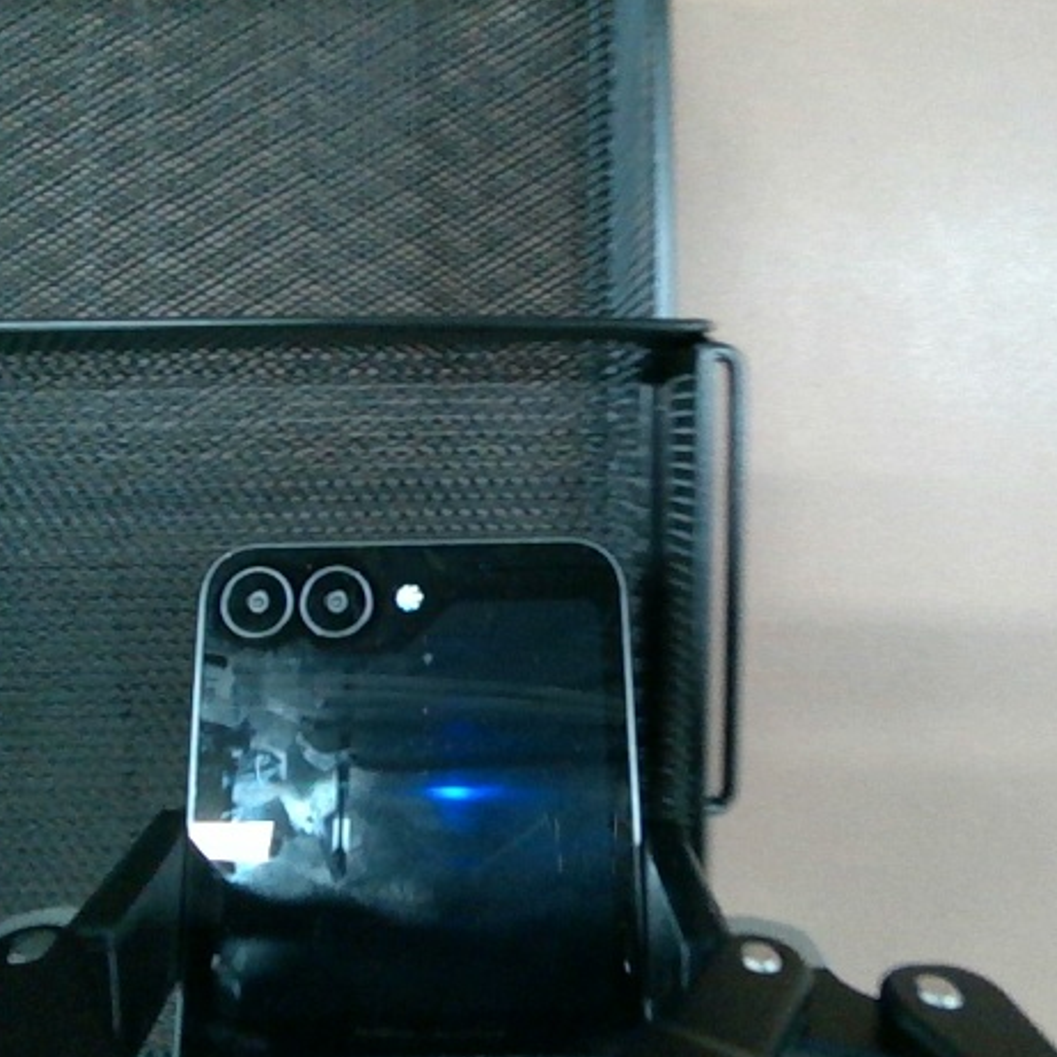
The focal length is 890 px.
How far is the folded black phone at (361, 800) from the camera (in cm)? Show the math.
True size ≈ 7.4 cm
Edges: (189, 804), (638, 795)
Apparent size = sqrt((638 - 189)^2 + (804 - 795)^2) = 449 px
Distance = focal length * true size / apparent size = 890 * 7.4 / 449 = 14.7 cm
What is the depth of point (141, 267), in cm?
28.4
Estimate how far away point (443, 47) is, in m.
0.278
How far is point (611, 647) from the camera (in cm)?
15.0
